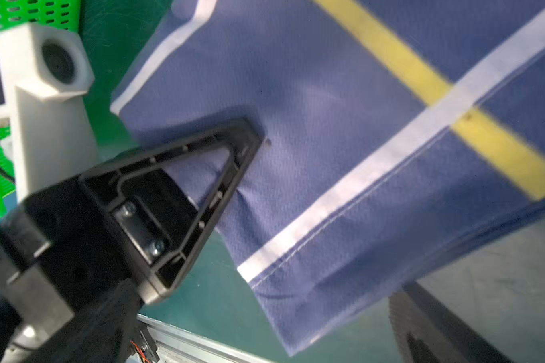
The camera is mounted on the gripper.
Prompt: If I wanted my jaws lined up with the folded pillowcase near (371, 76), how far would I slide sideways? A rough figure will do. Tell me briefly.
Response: About 0.05 meters to the right, I think.

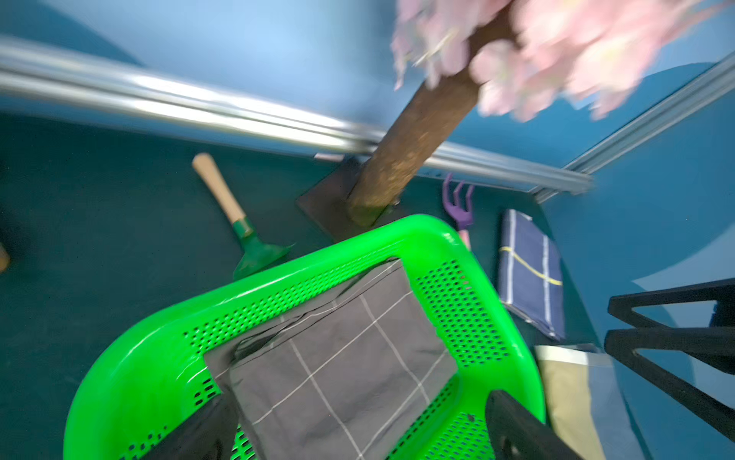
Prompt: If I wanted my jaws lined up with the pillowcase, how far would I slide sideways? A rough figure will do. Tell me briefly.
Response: About 0.03 meters to the left, I think.

